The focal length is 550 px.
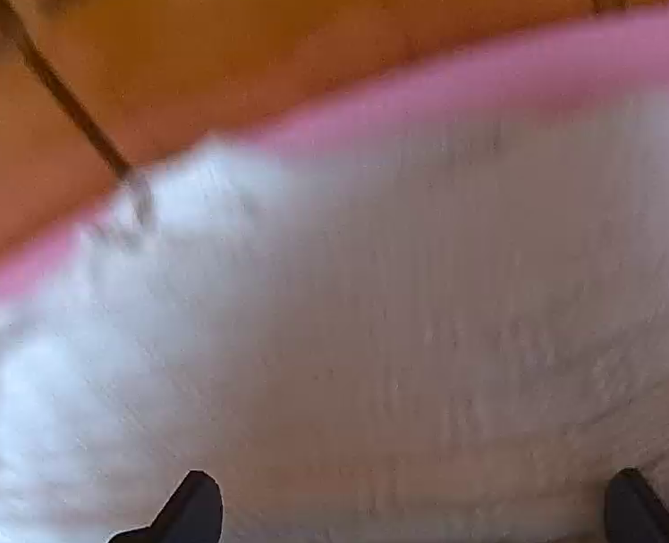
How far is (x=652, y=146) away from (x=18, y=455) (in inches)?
13.01

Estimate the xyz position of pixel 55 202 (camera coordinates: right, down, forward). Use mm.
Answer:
(-235, -62, 421)

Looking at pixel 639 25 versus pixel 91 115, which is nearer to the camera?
pixel 639 25

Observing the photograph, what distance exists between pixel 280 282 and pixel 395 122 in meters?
0.138

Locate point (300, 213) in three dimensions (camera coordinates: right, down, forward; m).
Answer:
(-0.016, -0.028, 0.260)

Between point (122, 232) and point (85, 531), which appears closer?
point (85, 531)

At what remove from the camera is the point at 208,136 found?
0.380 metres

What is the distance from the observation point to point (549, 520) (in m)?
0.114

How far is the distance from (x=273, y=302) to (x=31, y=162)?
29.0 centimetres

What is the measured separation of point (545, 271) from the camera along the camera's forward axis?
16.9 cm

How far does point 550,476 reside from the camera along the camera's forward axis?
12.1 centimetres

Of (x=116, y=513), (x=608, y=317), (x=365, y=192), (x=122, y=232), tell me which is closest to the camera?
(x=608, y=317)

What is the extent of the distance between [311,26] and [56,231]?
0.934 feet

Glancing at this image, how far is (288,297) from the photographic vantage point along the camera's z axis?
0.226 meters

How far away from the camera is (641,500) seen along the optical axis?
0.088 metres

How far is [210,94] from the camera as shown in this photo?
353mm

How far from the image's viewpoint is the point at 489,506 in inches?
4.86

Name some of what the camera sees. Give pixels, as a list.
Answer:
- sweater [410, 362]
